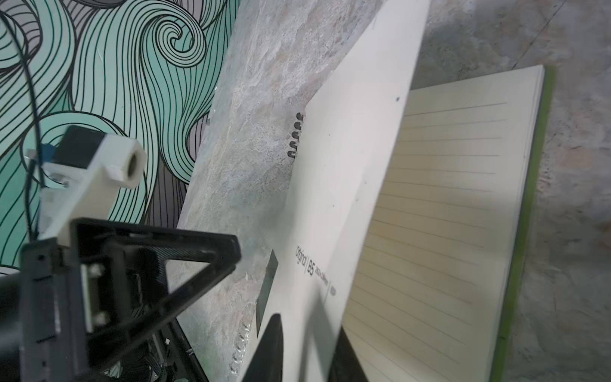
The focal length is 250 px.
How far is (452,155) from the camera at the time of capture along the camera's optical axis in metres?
0.153

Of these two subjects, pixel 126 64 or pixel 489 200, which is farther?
pixel 126 64

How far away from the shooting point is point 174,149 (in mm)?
530

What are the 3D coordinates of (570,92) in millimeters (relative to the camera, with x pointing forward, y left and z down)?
(124, -127, -44)

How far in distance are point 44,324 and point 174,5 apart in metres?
0.598

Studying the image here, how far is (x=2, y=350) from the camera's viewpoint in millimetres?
123

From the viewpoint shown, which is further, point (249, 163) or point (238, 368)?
point (249, 163)

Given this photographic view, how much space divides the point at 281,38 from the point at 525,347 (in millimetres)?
385

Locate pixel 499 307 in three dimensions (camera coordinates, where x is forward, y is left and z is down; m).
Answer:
(0.124, -0.092, 0.052)

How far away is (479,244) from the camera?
0.134m

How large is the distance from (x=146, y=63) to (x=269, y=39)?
0.279 m

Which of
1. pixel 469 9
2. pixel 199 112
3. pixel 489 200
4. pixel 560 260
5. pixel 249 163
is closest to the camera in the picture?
pixel 560 260

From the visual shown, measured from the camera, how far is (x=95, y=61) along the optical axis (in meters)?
0.434

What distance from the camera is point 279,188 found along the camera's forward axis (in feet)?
0.892

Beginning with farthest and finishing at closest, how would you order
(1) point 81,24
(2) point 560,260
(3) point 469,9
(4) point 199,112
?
(4) point 199,112 → (1) point 81,24 → (3) point 469,9 → (2) point 560,260

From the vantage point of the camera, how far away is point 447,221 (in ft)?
0.481

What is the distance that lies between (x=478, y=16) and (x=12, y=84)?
0.601 m

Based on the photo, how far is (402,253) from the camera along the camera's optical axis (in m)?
0.161

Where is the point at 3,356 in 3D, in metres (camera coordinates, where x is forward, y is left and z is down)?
(0.124, 0.152, 0.077)

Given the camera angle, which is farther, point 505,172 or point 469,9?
point 469,9

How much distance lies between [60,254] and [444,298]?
19.5 cm

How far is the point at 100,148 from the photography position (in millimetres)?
176

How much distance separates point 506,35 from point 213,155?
0.406 metres
